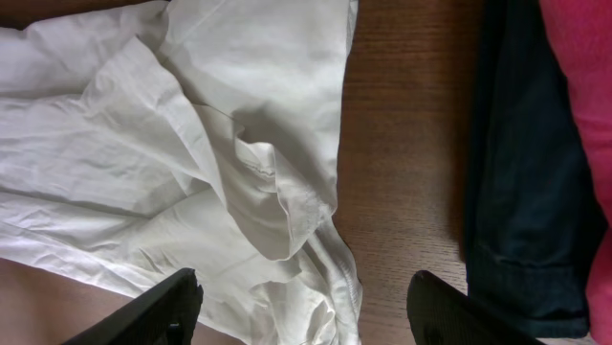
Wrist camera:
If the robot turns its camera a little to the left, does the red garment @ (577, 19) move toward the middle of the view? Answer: no
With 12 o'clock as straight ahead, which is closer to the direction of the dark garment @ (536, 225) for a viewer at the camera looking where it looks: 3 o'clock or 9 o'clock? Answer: 3 o'clock
